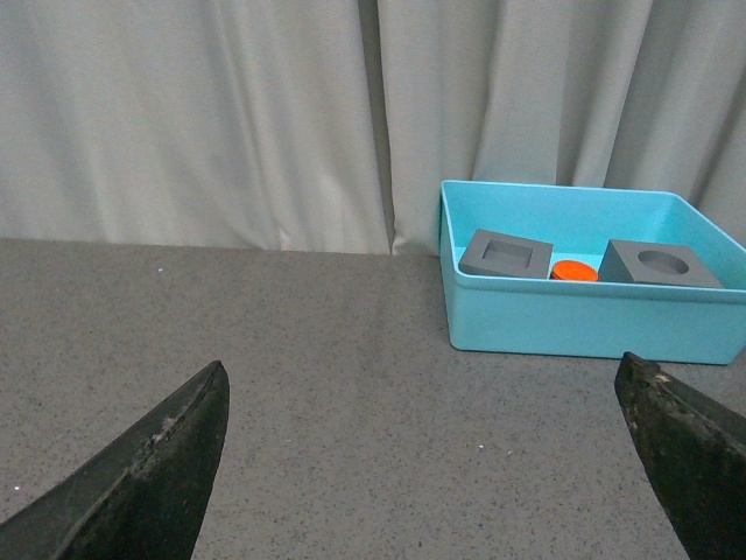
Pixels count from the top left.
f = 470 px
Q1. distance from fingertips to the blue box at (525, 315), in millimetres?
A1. 391mm from the fingertips.

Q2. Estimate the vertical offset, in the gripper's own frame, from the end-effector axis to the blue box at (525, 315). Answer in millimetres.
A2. Move the gripper 191mm down.

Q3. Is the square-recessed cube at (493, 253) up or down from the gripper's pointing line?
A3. You'd move down.

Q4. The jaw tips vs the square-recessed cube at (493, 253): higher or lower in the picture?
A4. The jaw tips are lower in the picture.

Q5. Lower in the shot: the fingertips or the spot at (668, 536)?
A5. The spot at (668, 536) is lower in the shot.

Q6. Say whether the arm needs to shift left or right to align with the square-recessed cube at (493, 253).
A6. The square-recessed cube at (493, 253)? right.

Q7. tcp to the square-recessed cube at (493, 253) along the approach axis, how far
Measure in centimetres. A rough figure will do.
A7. Around 40cm to go.

